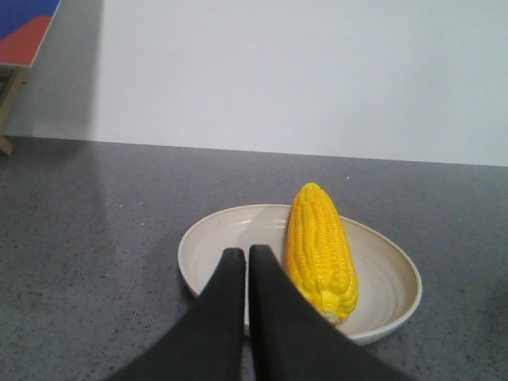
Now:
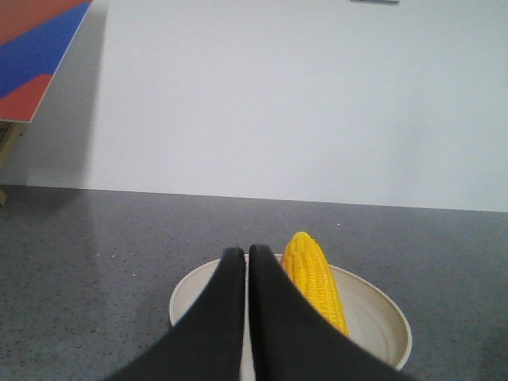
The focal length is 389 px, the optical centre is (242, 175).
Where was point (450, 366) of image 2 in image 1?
[459, 315]
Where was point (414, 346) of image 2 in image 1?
[423, 295]
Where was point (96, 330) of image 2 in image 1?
[106, 276]
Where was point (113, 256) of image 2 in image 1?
[121, 206]
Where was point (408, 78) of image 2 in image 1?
[427, 24]
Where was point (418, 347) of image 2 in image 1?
[427, 296]
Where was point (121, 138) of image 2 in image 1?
[126, 89]
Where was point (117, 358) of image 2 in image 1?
[127, 302]
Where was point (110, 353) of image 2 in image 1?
[120, 297]
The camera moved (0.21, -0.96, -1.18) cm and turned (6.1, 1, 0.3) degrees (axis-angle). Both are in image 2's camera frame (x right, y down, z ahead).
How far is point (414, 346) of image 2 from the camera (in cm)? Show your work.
Match in image 1: (423, 295)
Lens distortion: small
With the camera's turn undone = (423, 295) rotated by (-6.1, -1, -0.3) degrees = (423, 340)
Parallax in x = 423 - 414 = 9 px, too small to triangulate
Depth ≈ 34.4 cm
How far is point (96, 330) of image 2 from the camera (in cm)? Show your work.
Match in image 1: (106, 276)
Lens distortion: small
With the camera's turn undone = (106, 276) rotated by (-6.1, -1, -0.3) degrees = (94, 323)
Parallax in y = 323 - 330 = -7 px, too small to triangulate
Depth ≈ 33.1 cm
